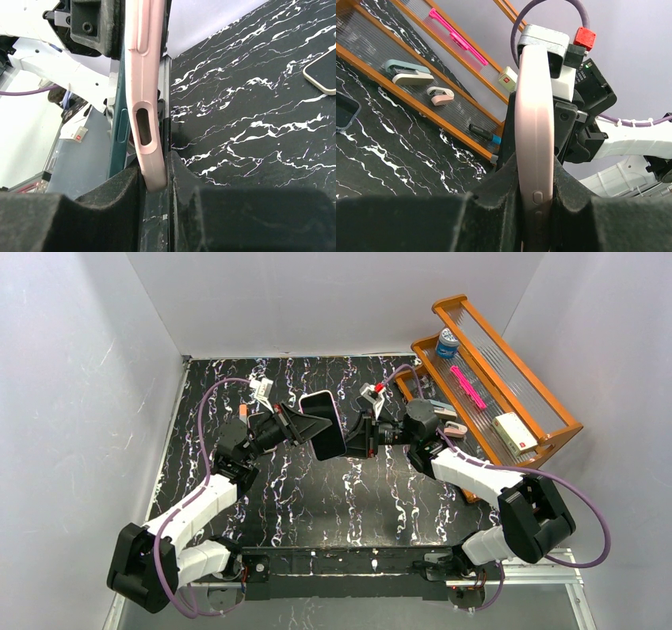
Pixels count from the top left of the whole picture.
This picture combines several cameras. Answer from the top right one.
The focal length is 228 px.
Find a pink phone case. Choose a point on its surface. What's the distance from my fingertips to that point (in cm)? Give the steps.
Where the fingertips would meet: at (534, 155), depth ≈ 14.9 cm
Pink phone case: at (534, 131), depth ≈ 6.9 cm
Forward = object depth − fingertip depth = 6.9 − 14.9 = -8.0 cm
Right of the fingertips ≈ 0.1 cm
Down from the fingertips ≈ -1.7 cm
Total distance = √(forward² + right² + down²) = √((-8.0)² + 0.1² + (-1.7)²) = 8.2 cm
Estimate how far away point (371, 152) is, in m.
0.38
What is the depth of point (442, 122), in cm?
53.0
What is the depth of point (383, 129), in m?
0.42
